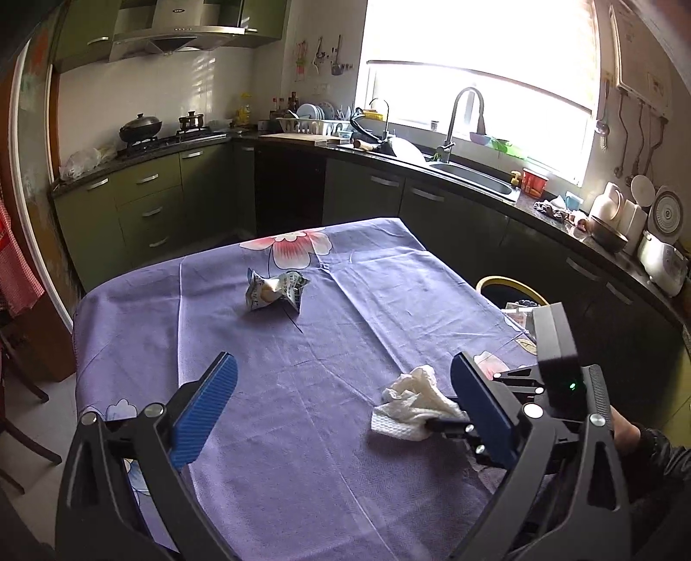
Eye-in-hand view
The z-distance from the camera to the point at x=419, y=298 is 0.40 m.
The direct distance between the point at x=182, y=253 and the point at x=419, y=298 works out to 1.74 m.
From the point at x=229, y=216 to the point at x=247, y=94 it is 1.15 m.
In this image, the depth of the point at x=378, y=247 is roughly 0.52 m.
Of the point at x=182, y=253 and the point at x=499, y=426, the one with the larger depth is the point at x=182, y=253.
